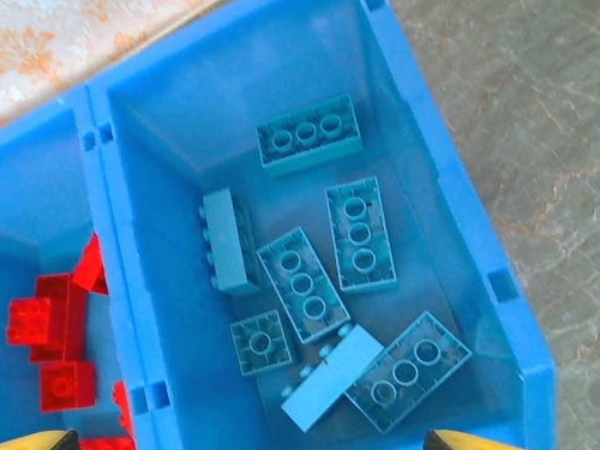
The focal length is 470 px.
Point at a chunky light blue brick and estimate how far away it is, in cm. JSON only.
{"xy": [426, 354], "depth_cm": 24.9}
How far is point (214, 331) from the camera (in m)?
0.260
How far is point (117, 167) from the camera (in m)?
0.230
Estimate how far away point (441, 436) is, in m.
0.085
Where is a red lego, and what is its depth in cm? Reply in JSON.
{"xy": [69, 384], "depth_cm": 32.3}
